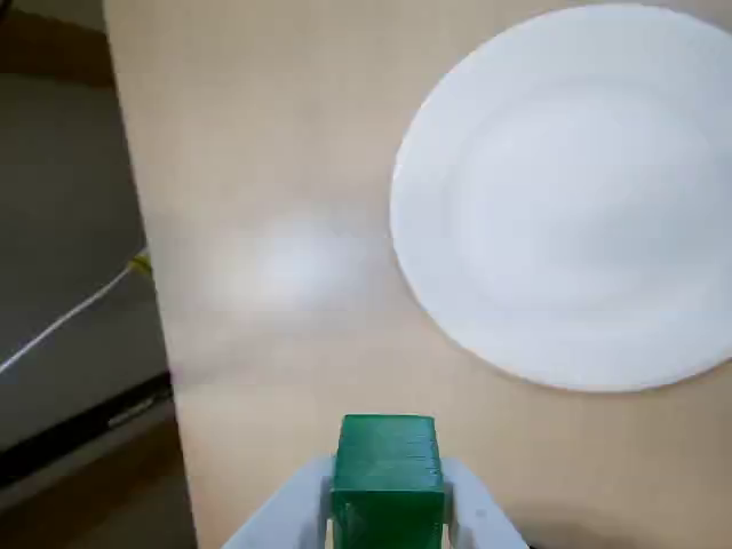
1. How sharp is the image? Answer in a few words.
Somewhat blurry and soft
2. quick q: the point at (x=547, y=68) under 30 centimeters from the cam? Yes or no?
Yes.
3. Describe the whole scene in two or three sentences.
A white plate sits on a light wooden surface, partly cut off by the right side of the photo. At the bottom, a gripper holds a green block. Past the left edge of the surface, a thin white cord and some dark shapes can be seen.
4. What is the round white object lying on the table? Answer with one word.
Plate
